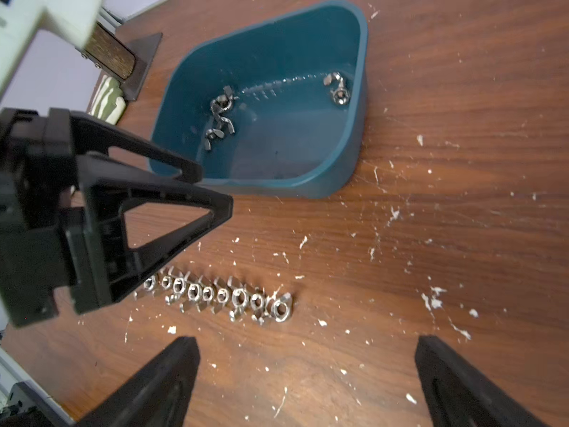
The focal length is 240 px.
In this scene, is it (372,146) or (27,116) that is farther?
(372,146)

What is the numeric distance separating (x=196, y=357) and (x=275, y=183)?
12.3 cm

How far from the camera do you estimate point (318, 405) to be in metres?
0.195

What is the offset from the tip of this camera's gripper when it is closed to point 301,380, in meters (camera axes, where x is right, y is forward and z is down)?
(0.009, 0.112, 0.084)

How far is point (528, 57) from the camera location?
18.7cm

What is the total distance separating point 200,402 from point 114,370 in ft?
0.497

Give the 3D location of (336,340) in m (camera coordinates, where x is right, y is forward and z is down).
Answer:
(0.045, 0.201, 0.101)

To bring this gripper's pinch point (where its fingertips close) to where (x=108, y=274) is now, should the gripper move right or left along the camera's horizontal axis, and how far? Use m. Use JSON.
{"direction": "left", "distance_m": 0.091}

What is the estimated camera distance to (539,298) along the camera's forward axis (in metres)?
0.148

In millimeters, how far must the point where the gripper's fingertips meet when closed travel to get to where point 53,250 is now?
107

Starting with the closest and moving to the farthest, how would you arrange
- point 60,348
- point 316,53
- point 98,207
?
point 98,207 < point 316,53 < point 60,348

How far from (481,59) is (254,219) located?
0.844 feet

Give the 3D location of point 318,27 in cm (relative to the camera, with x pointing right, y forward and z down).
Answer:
(3.3, 22.8, -16.5)

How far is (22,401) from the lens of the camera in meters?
0.383

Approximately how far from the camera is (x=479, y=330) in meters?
0.159

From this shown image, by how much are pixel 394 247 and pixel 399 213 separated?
28 millimetres

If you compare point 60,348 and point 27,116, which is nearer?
point 27,116

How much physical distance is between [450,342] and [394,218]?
0.308ft

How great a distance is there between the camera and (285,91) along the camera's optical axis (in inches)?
11.87

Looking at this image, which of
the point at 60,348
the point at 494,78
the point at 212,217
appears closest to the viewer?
the point at 212,217

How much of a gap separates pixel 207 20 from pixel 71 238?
49.3cm

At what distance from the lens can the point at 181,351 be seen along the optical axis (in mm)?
85

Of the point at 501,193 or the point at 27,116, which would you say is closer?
the point at 27,116

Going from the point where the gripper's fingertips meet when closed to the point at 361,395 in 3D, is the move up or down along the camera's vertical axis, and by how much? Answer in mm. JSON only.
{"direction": "down", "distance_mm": 81}

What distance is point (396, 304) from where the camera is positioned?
187mm

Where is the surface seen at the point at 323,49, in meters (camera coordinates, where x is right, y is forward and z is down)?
(0.041, 0.246, -0.158)

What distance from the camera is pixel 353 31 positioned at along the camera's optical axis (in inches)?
8.20
